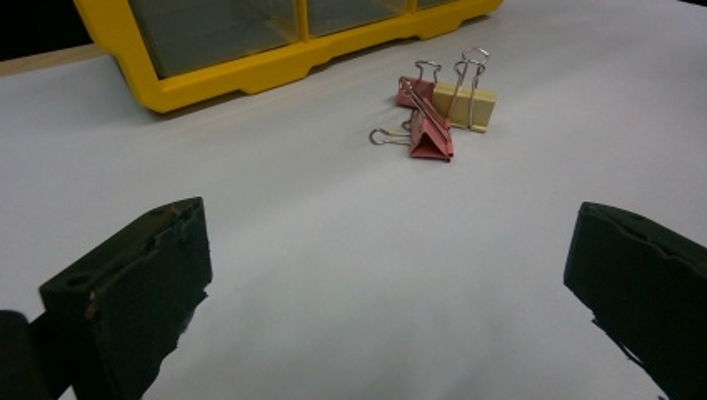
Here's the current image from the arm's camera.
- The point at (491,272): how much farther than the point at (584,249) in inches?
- About 3.7 inches.
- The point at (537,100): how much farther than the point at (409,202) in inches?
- About 3.3 inches.
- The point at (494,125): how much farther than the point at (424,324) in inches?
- About 4.3 inches.
